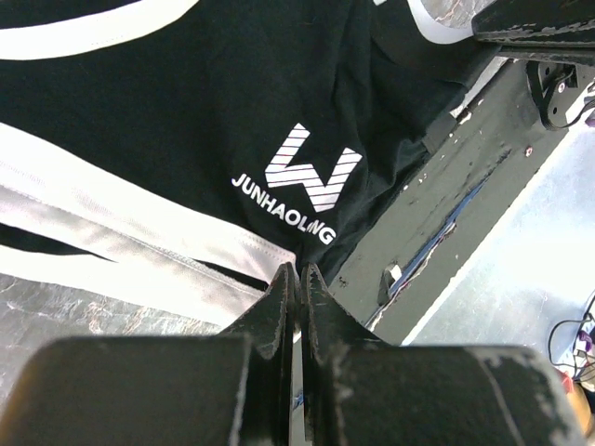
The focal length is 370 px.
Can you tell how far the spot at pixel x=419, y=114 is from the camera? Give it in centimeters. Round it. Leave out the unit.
16
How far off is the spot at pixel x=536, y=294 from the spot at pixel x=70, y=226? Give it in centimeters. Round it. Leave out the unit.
47
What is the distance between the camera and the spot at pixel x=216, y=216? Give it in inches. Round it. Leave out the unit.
7
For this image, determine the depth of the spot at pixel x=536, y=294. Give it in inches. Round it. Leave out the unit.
17
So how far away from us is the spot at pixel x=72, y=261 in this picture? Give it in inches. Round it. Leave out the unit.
6
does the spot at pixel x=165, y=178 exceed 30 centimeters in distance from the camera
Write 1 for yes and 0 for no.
0
